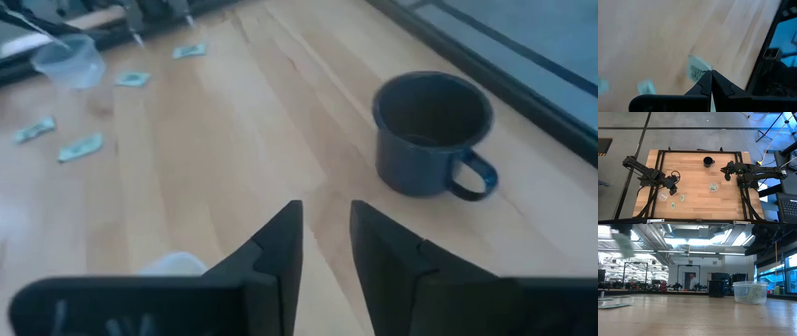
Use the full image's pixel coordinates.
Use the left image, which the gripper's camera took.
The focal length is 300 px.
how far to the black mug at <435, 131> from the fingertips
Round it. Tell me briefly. 27 cm in a straight line.
